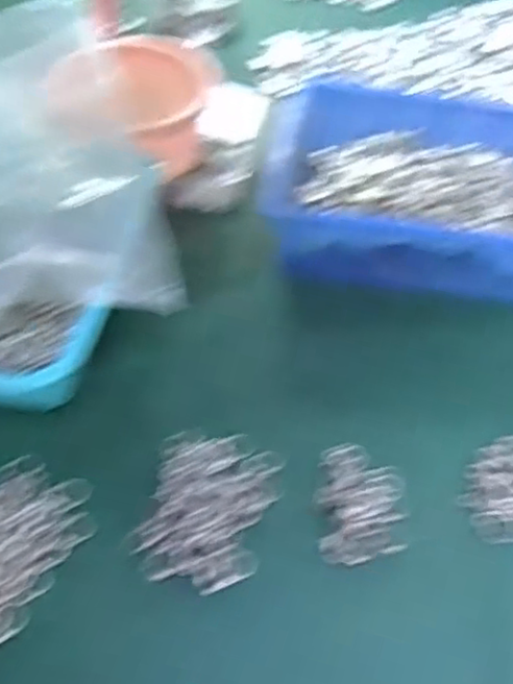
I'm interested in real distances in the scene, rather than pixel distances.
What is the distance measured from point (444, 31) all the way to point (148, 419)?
633 mm

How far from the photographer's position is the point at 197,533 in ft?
1.545

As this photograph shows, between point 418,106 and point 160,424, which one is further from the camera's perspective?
point 418,106

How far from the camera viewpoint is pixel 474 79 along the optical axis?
30.99 inches

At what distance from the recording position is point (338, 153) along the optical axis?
2.165 feet

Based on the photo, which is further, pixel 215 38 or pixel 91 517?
pixel 215 38

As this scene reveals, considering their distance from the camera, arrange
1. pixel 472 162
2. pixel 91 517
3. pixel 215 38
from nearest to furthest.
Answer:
pixel 91 517, pixel 472 162, pixel 215 38

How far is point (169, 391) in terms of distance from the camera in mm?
552

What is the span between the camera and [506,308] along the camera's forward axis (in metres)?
0.558

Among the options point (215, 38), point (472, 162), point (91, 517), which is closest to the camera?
point (91, 517)

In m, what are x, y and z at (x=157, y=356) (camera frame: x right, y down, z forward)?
(-0.075, 0.012, 0.571)

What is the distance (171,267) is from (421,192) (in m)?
0.246

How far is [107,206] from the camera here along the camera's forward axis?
1.789ft

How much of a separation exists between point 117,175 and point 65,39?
0.244 metres

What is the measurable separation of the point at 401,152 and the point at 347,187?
6.9 cm

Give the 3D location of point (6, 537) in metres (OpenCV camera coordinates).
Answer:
(-0.158, 0.128, 0.476)

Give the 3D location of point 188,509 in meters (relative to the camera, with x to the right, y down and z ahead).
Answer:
(-0.044, 0.116, 0.482)

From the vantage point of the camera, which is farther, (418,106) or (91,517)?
(418,106)

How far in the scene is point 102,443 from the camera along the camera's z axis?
53.9 centimetres

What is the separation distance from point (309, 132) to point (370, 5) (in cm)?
39.3

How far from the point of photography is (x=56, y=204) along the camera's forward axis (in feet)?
1.692

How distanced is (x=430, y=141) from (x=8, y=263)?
15.78 inches

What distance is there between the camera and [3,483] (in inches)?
20.17
